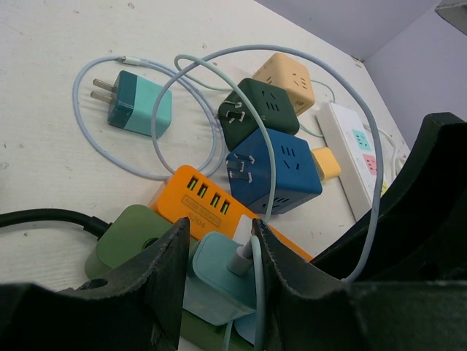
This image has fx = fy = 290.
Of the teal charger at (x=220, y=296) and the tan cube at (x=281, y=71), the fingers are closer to the teal charger.
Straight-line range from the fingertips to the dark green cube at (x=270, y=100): 16.4 cm.
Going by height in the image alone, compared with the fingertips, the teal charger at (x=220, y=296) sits lower.
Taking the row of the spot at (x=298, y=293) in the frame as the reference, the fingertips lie above it.
